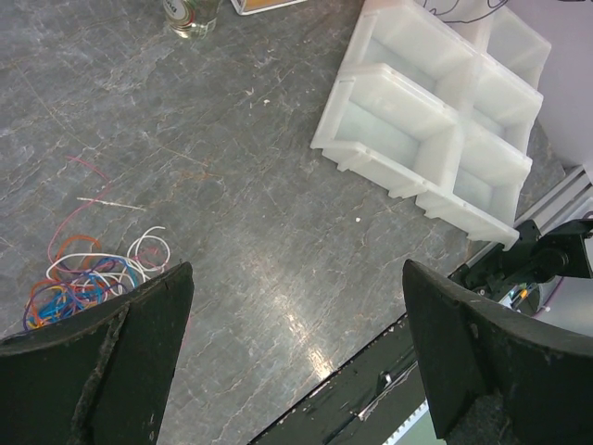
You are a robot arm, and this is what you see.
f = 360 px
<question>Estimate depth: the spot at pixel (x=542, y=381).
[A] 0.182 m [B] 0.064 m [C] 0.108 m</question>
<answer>[B]</answer>
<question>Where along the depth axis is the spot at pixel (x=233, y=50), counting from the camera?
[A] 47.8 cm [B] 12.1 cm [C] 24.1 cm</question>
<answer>[A]</answer>
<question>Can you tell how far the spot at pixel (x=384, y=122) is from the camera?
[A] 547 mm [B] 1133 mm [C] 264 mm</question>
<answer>[A]</answer>
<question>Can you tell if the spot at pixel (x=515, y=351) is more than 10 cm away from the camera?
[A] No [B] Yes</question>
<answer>[A]</answer>
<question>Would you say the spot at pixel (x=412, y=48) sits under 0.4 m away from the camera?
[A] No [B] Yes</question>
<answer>[A]</answer>
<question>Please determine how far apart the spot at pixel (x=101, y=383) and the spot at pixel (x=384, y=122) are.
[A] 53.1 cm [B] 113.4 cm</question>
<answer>[A]</answer>
